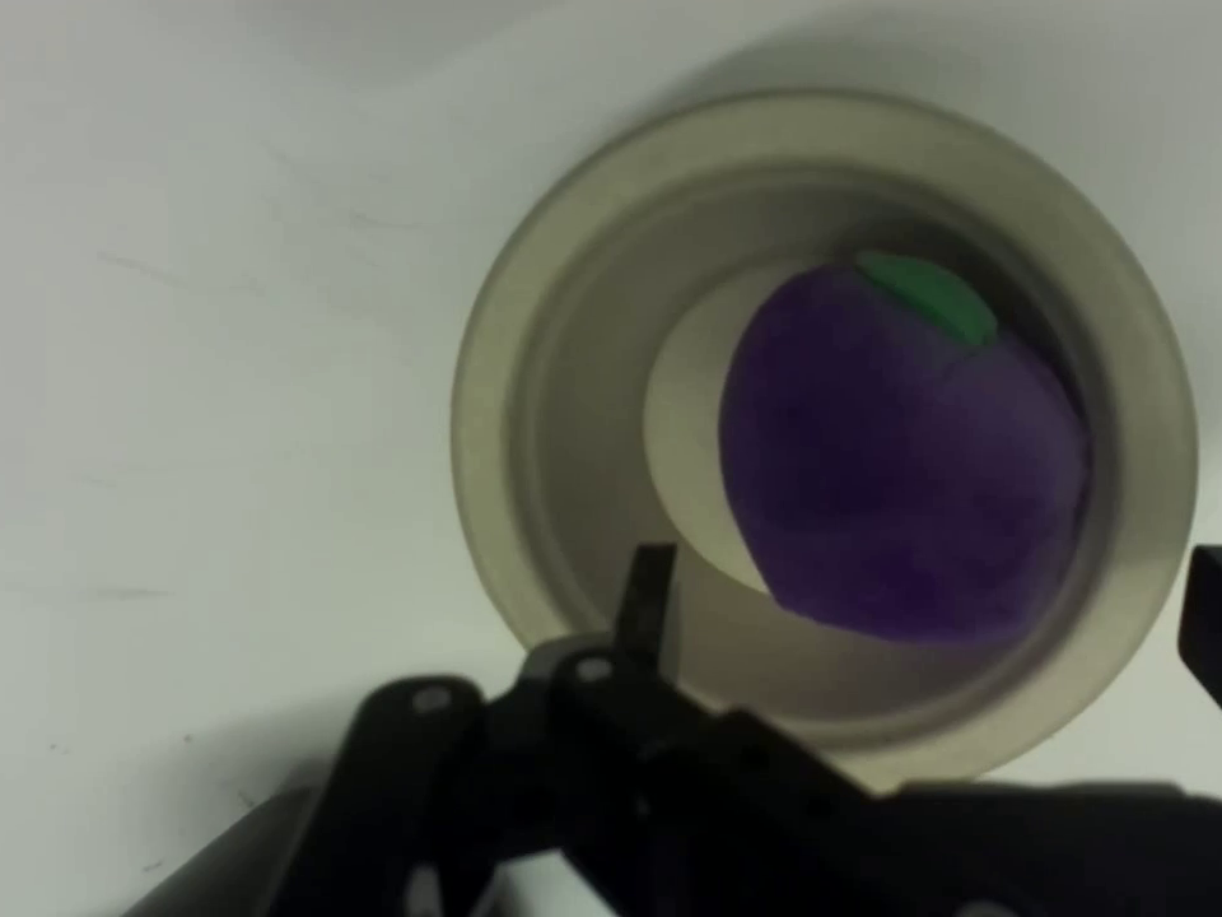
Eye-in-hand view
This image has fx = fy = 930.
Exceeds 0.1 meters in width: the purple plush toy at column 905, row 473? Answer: no
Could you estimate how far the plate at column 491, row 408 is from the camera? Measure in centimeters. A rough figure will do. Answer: 22 centimeters
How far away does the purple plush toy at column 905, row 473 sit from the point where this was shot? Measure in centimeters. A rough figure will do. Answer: 17 centimeters
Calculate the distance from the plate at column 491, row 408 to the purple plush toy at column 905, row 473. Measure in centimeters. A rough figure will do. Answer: 10 centimeters
